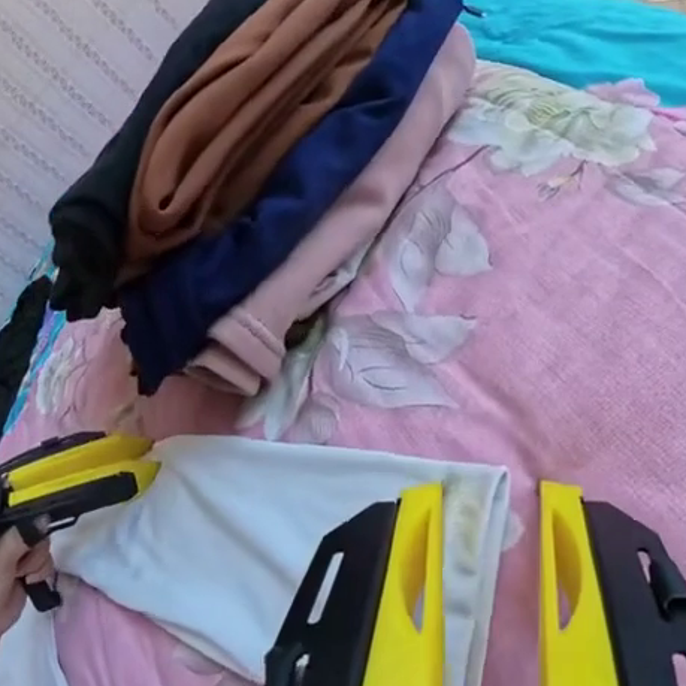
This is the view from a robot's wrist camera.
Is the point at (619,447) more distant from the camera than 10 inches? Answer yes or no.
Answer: no
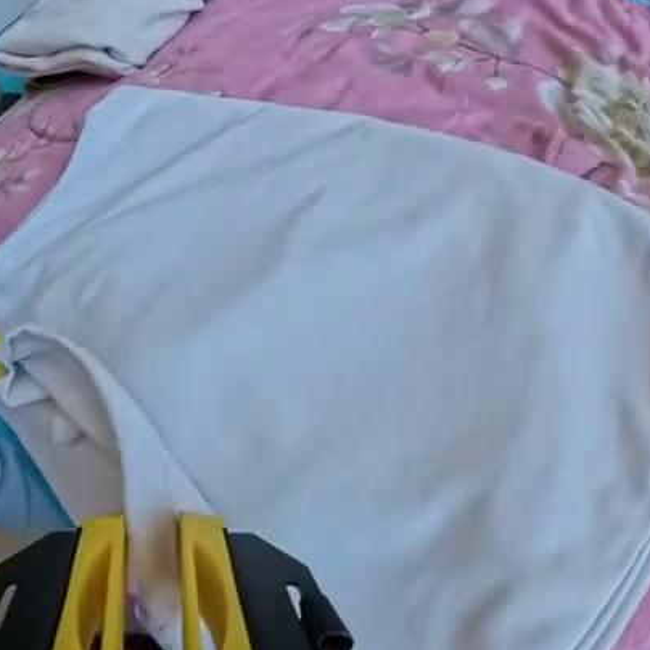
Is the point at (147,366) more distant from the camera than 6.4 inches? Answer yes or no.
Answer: yes
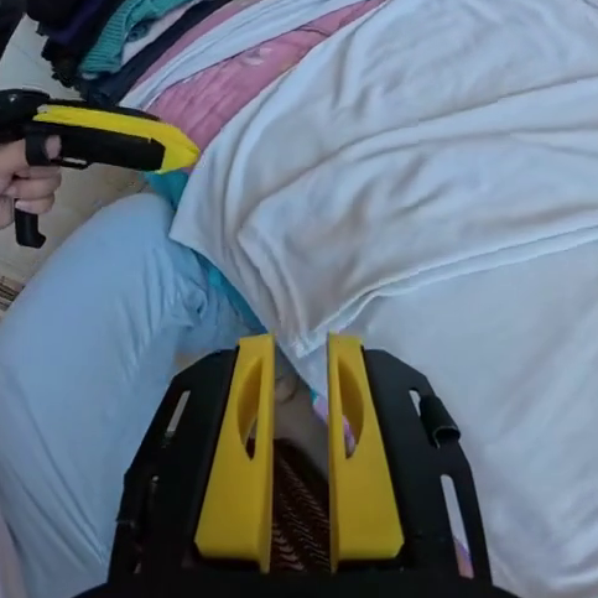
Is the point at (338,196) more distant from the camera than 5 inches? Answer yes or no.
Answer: yes
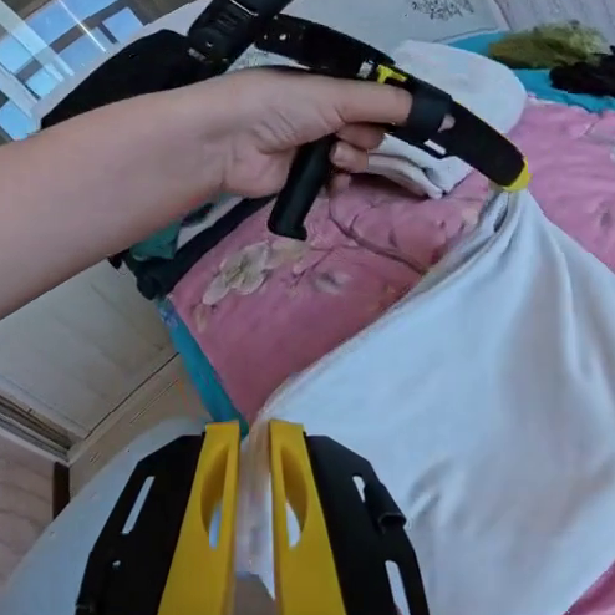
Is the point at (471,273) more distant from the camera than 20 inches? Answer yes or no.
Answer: no
